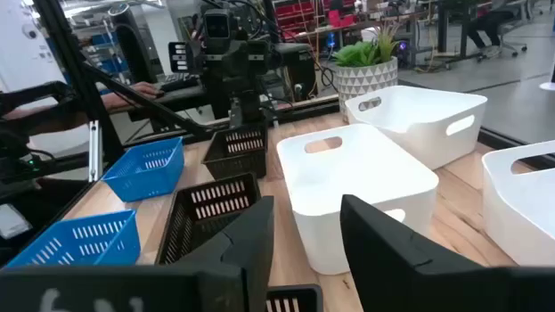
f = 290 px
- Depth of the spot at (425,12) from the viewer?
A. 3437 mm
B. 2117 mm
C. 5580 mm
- A
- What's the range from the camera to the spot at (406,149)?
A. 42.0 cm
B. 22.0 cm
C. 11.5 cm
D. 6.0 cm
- A
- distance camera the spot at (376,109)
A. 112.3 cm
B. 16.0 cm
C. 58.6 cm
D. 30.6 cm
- C
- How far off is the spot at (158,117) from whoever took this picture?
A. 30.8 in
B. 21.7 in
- A
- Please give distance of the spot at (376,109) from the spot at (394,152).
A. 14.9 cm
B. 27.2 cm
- B
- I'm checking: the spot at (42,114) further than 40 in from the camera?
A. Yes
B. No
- B
